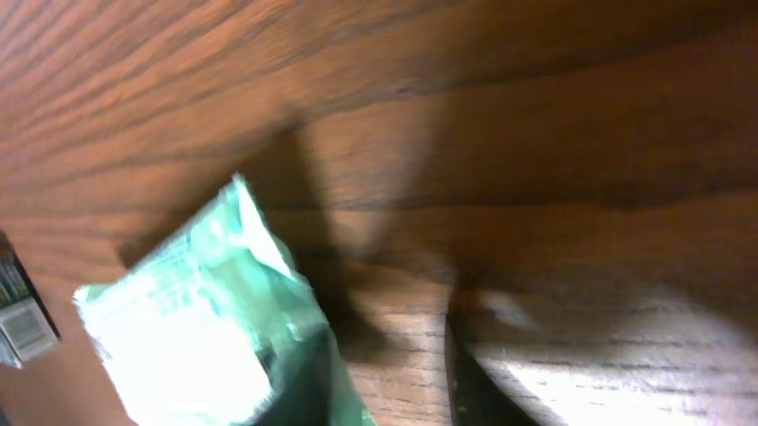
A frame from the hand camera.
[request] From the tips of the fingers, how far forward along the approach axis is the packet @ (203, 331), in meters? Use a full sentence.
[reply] The axial distance from the jaws to the packet @ (203, 331) is 0.015 meters.
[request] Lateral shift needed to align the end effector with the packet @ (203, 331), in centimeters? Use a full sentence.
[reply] With respect to the gripper tips, the lateral displacement of the packet @ (203, 331) is 5.1 centimeters to the left.
